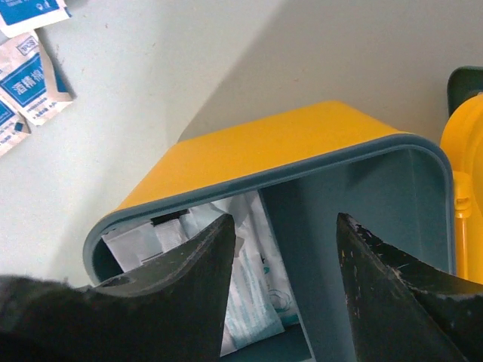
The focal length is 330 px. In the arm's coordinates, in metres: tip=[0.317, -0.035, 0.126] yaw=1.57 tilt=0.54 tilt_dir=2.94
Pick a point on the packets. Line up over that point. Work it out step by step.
Packets: pixel (10, 102)
Going straight down, the gripper lands at: (284, 215)
Gap right in the image ≈ -0.176 m
Gap up in the image ≈ 0.042 m
Image right, in the arm's axes = (cos(yaw), sin(yaw)) = (cos(1.57), sin(1.57)) = (0.001, 1.000)
Image up, in the arm's axes = (-sin(yaw), cos(yaw)) = (-1.000, 0.001)
Move = gap right × image right + gap up × image up = -0.176 × (0.001, 1.000) + 0.042 × (-1.000, 0.001) = (-0.042, -0.176) m
New position = tip + move = (0.317, -0.035) + (-0.042, -0.176) = (0.275, -0.211) m
Distance to move = √((-0.042)² + (-0.176)²) = 0.181 m
Already lined up (within 0.02 m)? 0.181 ≥ 0.02, so no
